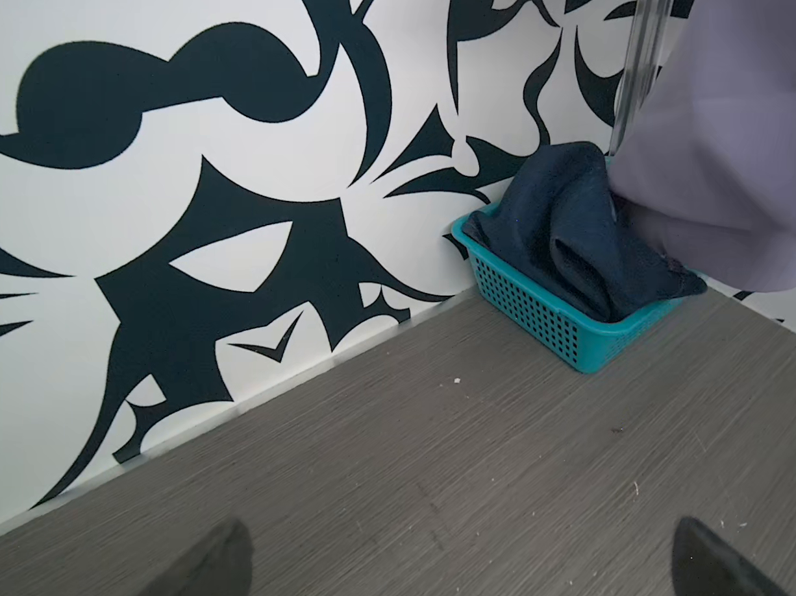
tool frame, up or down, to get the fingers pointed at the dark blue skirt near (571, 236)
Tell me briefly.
Go down.
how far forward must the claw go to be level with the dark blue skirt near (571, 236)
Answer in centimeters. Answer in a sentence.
Only counting the approach direction, the dark blue skirt near (571, 236) is forward of the fingertip plane by 30.9 cm.
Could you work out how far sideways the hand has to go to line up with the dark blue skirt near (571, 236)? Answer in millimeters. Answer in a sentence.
The lateral offset of the dark blue skirt near (571, 236) from the gripper fingertips is 109 mm to the right.
